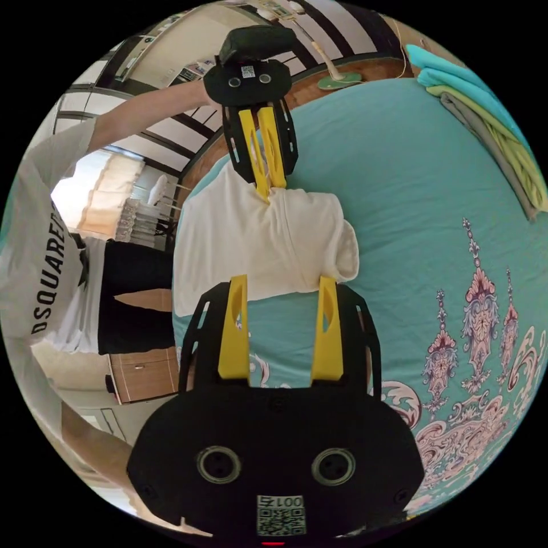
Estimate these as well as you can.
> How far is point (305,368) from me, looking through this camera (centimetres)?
16.7 centimetres
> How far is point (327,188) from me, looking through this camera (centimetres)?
18.1 centimetres
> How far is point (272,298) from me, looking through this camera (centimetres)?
20.3 centimetres
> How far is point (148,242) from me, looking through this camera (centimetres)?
172.9 centimetres
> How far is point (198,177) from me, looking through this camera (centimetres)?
189.5 centimetres
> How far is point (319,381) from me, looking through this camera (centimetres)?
5.7 centimetres
